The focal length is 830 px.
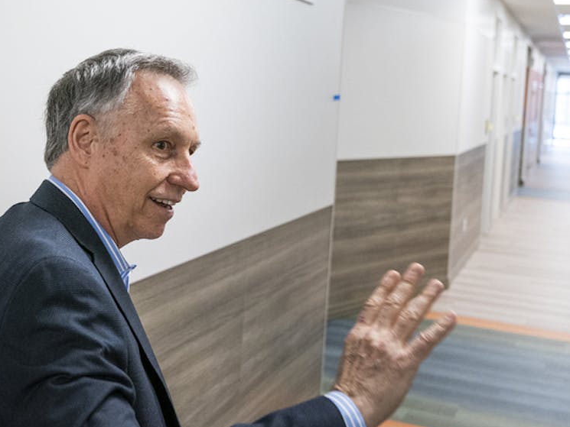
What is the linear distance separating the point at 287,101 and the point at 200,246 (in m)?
0.99

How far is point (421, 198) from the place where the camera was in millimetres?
7800

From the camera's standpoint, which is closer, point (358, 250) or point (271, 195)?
point (271, 195)

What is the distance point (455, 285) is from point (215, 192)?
5928 millimetres

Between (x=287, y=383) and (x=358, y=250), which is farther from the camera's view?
(x=358, y=250)

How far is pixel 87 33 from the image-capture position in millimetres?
2011

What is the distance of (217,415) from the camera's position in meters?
3.01

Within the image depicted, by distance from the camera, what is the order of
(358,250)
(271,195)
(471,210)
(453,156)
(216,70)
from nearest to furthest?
(216,70) → (271,195) → (358,250) → (453,156) → (471,210)

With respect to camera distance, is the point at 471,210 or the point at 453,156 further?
the point at 471,210

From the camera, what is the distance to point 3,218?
1.31 meters

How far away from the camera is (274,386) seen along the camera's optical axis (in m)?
3.62

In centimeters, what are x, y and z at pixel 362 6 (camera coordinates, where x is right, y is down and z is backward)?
(63, -171, -684)

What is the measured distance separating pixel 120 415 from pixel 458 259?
811 centimetres

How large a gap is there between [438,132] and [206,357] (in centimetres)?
557

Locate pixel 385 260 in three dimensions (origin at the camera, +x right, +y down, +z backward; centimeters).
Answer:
(88, 42, -737)

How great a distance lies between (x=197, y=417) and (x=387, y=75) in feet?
15.8

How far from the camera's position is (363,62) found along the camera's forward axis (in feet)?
22.6

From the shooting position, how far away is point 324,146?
162 inches

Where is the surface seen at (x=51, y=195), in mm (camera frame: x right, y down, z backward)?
(-382, -29, -1339)

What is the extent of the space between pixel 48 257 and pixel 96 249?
0.16 metres

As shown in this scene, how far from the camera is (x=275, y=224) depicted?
137 inches

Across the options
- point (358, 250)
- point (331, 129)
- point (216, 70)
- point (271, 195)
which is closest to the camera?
point (216, 70)

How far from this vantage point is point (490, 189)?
11780mm
